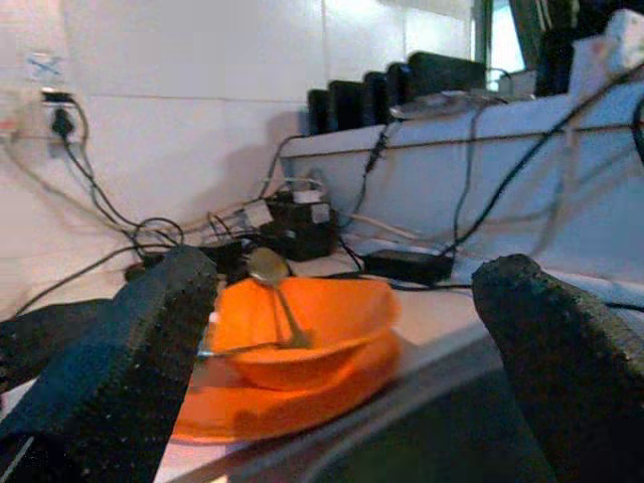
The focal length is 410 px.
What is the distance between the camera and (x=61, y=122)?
0.653 m

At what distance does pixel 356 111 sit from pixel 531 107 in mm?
426

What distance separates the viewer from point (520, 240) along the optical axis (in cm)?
48.5

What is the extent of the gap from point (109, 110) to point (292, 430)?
27.40 inches

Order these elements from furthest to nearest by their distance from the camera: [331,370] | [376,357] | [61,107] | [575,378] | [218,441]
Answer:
[61,107] → [376,357] → [331,370] → [218,441] → [575,378]

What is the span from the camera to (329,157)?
2.678 ft

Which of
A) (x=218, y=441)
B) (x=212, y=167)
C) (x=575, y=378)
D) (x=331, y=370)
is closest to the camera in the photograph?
(x=575, y=378)

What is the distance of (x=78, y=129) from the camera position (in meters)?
0.676

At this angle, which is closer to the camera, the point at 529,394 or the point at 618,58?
the point at 529,394

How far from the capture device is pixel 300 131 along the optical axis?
0.958 m

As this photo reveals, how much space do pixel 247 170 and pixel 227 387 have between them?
2.073 feet

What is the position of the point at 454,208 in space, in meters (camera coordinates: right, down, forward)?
(0.181, -0.038, 0.549)

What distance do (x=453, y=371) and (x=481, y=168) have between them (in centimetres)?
26.8

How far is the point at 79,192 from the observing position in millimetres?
720

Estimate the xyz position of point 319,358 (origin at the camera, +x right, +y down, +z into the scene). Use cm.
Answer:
(-0.2, 8.2, 27.1)

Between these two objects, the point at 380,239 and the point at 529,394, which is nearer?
the point at 529,394

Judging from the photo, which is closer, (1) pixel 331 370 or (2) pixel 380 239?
(1) pixel 331 370

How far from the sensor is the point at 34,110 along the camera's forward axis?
2.178ft

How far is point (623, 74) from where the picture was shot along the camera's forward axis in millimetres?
373

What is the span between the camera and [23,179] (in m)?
0.671

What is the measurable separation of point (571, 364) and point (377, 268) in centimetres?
55.4

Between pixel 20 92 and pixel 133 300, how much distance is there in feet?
2.561

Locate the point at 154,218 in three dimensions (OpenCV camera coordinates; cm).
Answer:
(-33.2, -3.6, 79.5)
